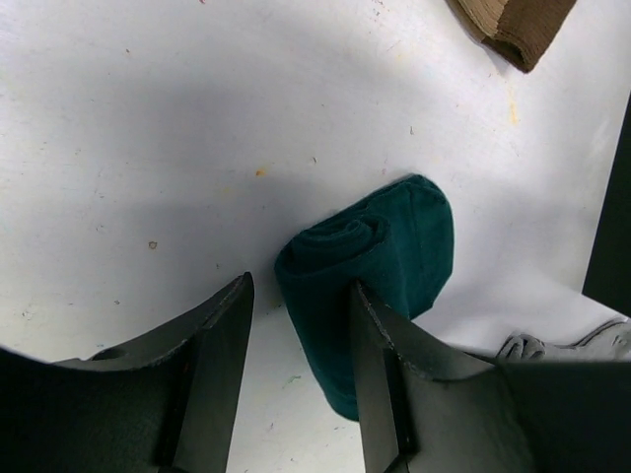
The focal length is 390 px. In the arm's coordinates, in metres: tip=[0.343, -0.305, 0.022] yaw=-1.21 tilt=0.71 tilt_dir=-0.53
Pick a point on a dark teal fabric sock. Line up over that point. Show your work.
Dark teal fabric sock: pixel (390, 241)
Where the gripper would land: (298, 284)
Gap right in the image ≈ 0.035 m
Gap up in the image ≈ 0.014 m
Image right, in the arm's axes = (cos(yaw), sin(yaw)) = (cos(-1.21), sin(-1.21)) = (0.353, -0.936)
Image up, in the arm's axes = (-sin(yaw), cos(yaw)) = (0.936, 0.353)
Move = gap right × image right + gap up × image up = 0.035 × (0.353, -0.936) + 0.014 × (0.936, 0.353) = (0.025, -0.028) m
New position = tip + move = (0.343, -0.305) + (0.025, -0.028) = (0.368, -0.333) m
Length of the move = √(0.025² + (-0.028)²) = 0.038 m
Lined up before moving (within 0.02 m)? 0.038 ≥ 0.02, so no
